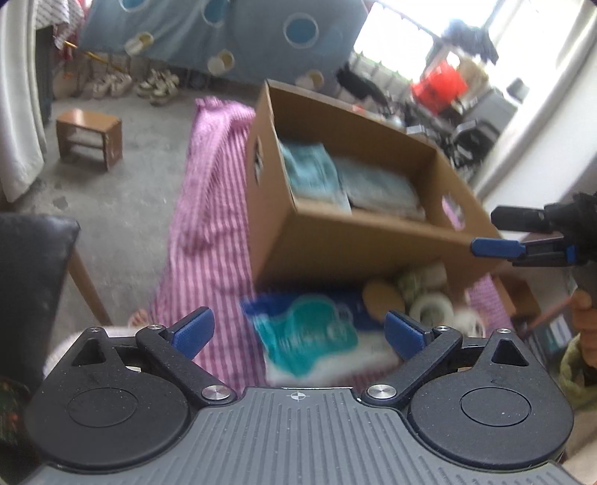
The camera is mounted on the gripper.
Measured from the camera, the farther of the surface at (87, 102) and the surface at (152, 394) is the surface at (87, 102).
Between the surface at (509, 180) and the surface at (488, 98), the one more in the foreground is the surface at (509, 180).
The camera sees the surface at (482, 346) at a depth of 76 mm.
Between the surface at (447, 365) and the surface at (199, 83), the lens is nearest to the surface at (447, 365).
